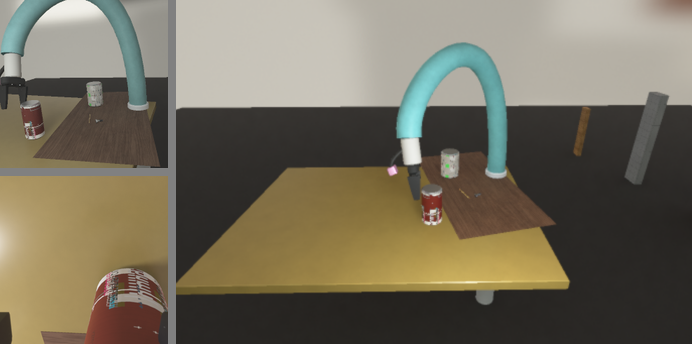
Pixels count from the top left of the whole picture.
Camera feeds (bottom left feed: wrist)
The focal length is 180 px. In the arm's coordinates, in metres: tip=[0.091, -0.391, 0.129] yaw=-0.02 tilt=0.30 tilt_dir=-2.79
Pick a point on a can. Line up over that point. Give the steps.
Can: at (126, 309)
Going straight down, the gripper lands at: (103, 252)
Gap right in the image: about 0.022 m
Gap up in the image: about -0.014 m
Image right, in the arm's axes = (cos(yaw), sin(yaw)) = (cos(-0.02), sin(-0.02)) = (1.000, -0.020)
Image up, in the arm's axes = (-sin(yaw), cos(yaw)) = (0.020, 1.000)
Move = gap right * image right + gap up * image up = 0.022 * (1.000, -0.020) + (-0.014) * (0.020, 1.000) = (0.022, -0.014) m
New position = tip + move = (0.091, -0.391) + (0.022, -0.014) = (0.113, -0.405) m
Distance to move = sqrt(0.022^2 + (-0.014)^2) = 0.026 m
Lined up to begin with (within 0.02 m)? 0.026 >= 0.02, so no
